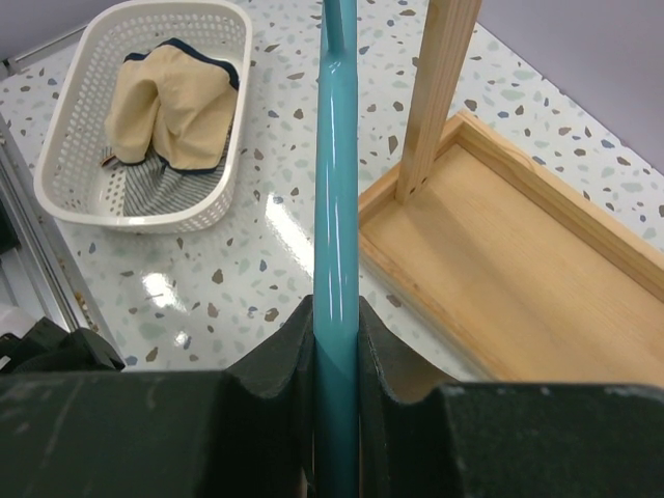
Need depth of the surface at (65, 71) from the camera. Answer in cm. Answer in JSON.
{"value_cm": 65.3}
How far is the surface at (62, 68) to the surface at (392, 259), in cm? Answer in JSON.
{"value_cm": 61.9}
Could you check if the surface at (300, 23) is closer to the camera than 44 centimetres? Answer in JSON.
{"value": false}
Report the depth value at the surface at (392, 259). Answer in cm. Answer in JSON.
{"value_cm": 51.2}
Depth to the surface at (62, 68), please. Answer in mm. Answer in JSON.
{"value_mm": 655}
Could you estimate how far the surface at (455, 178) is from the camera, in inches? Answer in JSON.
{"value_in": 21.6}
